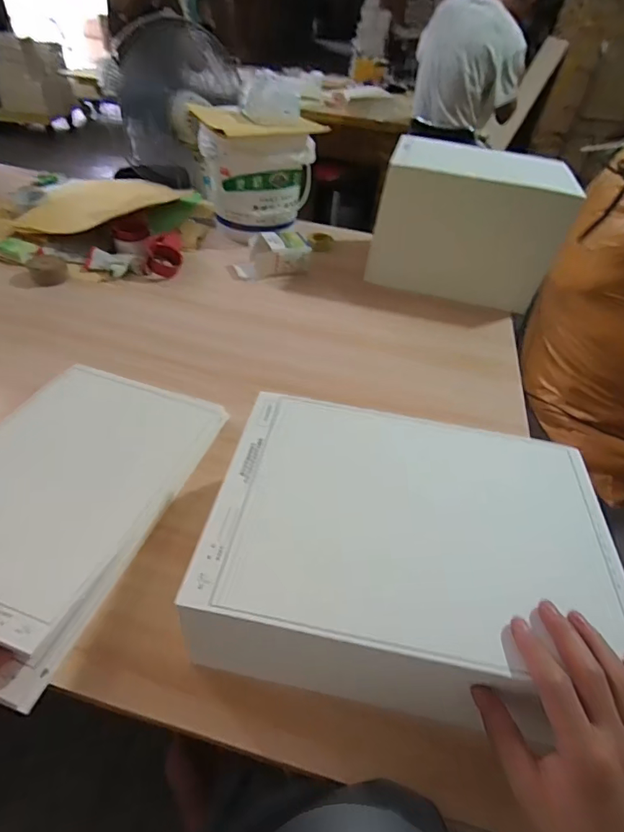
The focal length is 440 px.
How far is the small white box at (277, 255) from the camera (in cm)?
97.8
